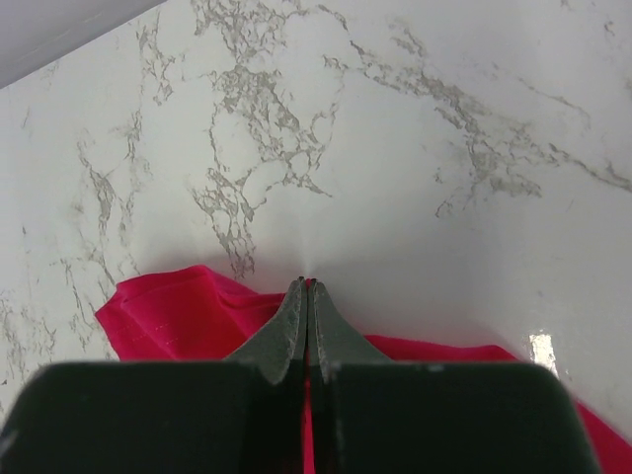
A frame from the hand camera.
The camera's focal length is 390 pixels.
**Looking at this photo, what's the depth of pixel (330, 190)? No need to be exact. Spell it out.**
Fifteen centimetres.

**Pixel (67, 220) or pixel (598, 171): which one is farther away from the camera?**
Pixel (67, 220).

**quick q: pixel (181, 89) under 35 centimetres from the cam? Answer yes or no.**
Yes.

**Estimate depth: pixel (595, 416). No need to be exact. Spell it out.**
Twelve centimetres.

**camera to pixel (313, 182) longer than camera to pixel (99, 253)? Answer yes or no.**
No.

